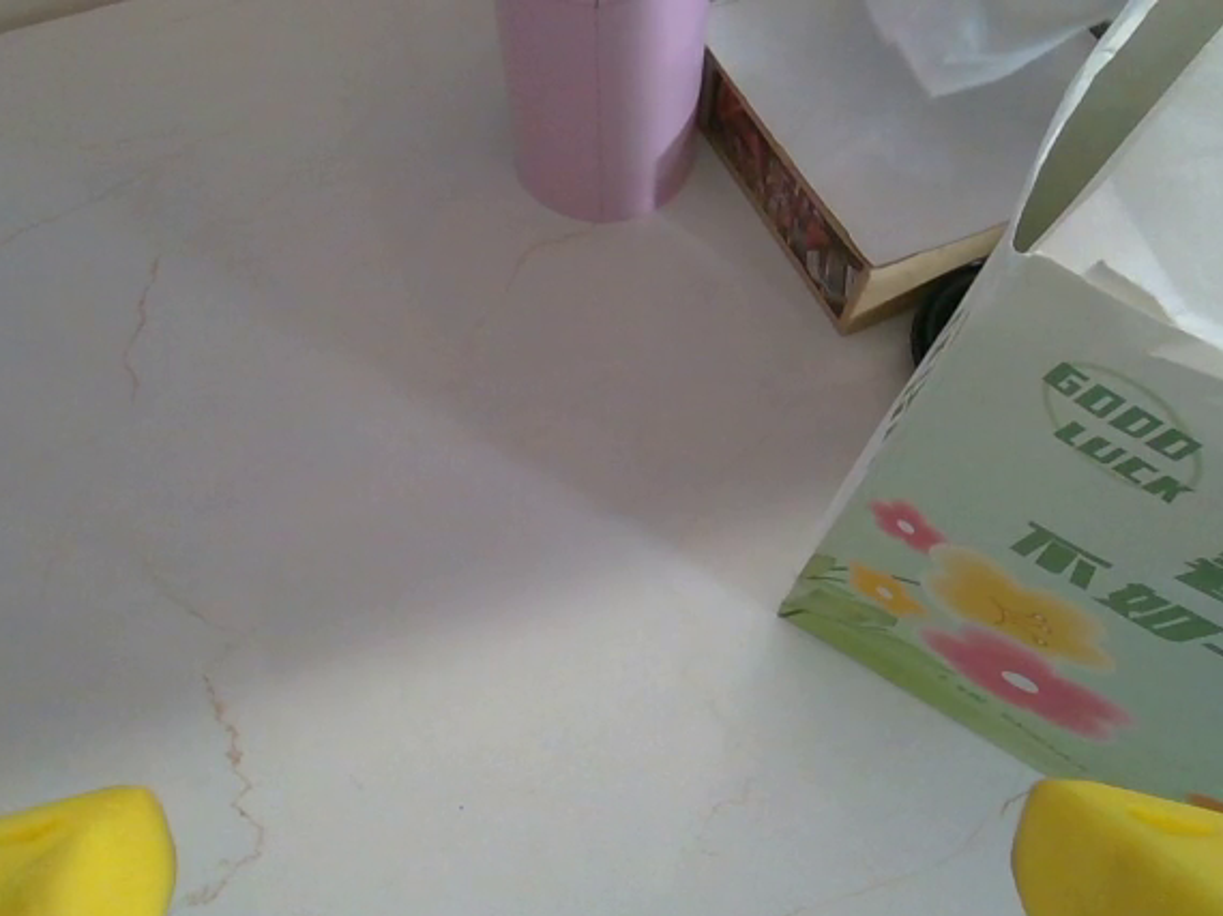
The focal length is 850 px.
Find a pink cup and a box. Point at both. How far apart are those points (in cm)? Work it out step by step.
Pink cup: at (606, 74), depth ≈ 38.3 cm
Box: at (882, 183), depth ≈ 43.5 cm
Gap in the image plane ≈ 14.8 cm
Depth gap = 43.5 − 38.3 = 5.2 cm
Total distance = √(gap in the image plane² + depth gap²) = √(14.8² + 5.2²) = 15.7 cm
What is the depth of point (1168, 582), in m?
0.184
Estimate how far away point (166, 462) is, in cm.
42.6
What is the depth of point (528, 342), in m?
0.445
